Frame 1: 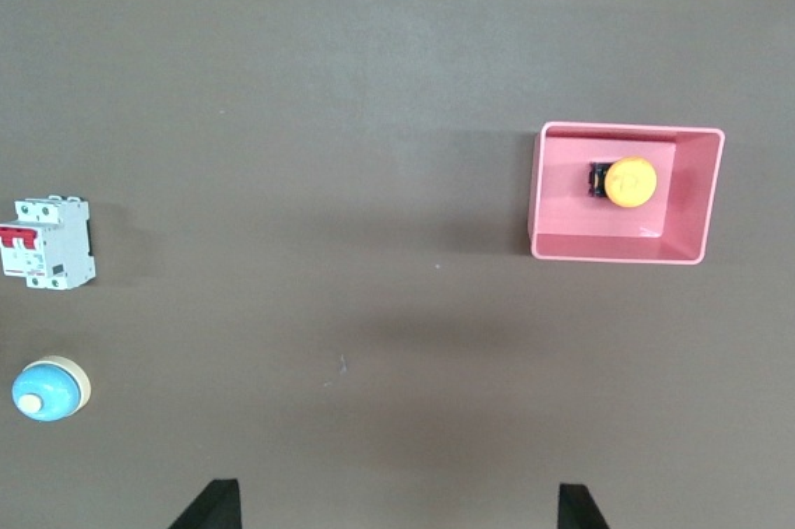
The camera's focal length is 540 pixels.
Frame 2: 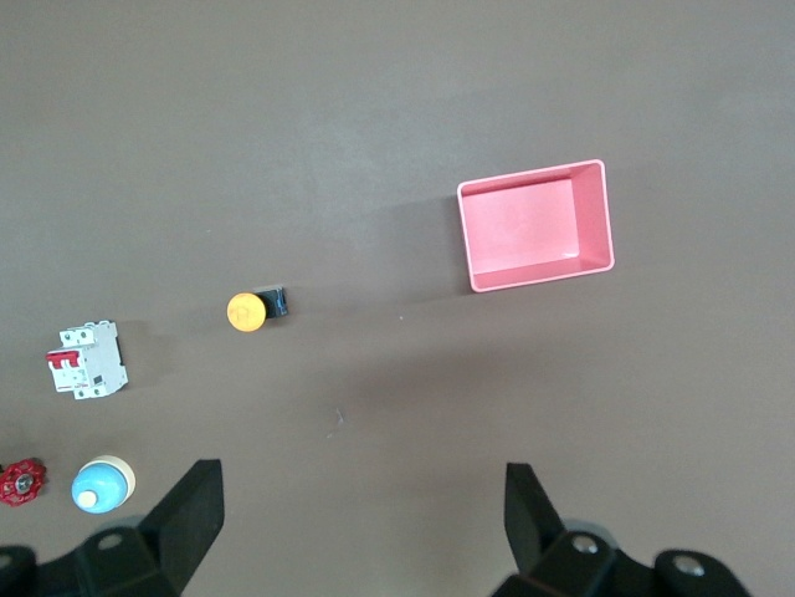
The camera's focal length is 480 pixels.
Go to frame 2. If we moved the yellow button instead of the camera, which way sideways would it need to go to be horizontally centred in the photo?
Right.
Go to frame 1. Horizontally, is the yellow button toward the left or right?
Right.
